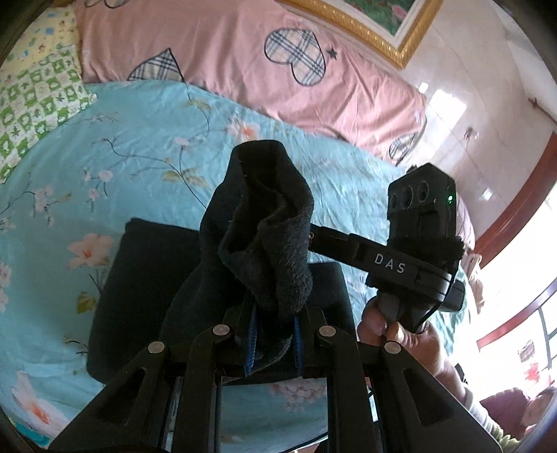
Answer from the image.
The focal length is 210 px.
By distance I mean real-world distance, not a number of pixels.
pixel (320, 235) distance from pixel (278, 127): 51.2 centimeters.
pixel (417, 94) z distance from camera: 62.3 centimeters.
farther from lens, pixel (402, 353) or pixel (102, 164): Pixel (102, 164).
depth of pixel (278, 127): 54.9 centimeters.
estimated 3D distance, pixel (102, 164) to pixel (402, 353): 42.7 centimeters.
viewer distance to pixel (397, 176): 71.2 centimeters.
